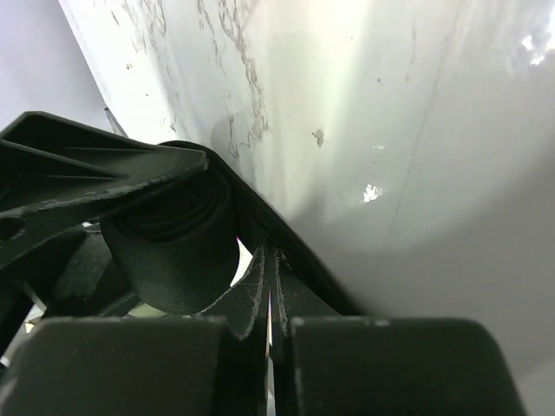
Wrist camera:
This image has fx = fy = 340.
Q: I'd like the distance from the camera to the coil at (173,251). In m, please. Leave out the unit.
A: 0.136
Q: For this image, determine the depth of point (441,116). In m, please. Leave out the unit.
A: 0.055
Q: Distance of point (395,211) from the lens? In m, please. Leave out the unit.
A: 0.076
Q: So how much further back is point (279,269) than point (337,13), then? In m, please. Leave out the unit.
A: 0.051
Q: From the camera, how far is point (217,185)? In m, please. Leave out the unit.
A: 0.155
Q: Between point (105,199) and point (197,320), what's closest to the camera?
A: point (197,320)
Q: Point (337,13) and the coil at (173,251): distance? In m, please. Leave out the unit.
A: 0.104
